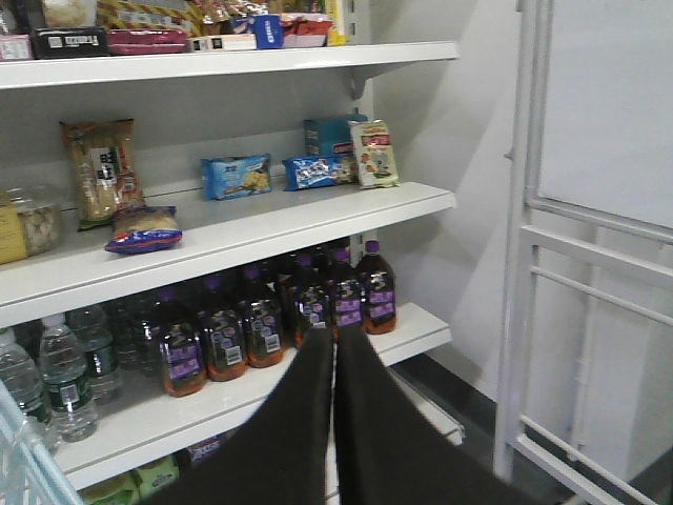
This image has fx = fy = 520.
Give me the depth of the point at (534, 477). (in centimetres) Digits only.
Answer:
118.6
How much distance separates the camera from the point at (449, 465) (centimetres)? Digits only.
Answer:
6.8
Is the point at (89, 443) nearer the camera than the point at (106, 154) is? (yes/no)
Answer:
Yes.
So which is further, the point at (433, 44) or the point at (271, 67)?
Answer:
point at (433, 44)
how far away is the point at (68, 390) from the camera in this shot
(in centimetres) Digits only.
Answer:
85.5
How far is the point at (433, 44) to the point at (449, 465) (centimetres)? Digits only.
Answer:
100.8
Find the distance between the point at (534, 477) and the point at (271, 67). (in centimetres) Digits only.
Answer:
104.4
